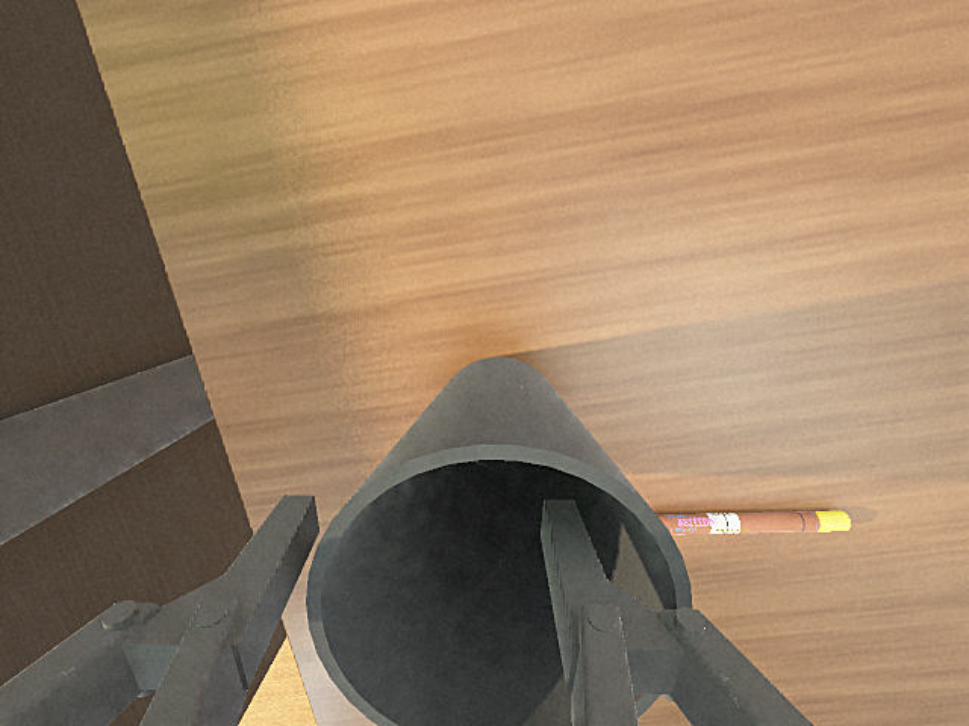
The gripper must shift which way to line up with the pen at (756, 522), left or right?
right

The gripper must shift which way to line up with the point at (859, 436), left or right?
right

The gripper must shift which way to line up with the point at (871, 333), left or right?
right

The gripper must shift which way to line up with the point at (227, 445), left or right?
left

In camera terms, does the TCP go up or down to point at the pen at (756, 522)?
down

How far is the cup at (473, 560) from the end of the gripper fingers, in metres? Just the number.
0.05

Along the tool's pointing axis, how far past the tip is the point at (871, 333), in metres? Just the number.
0.09

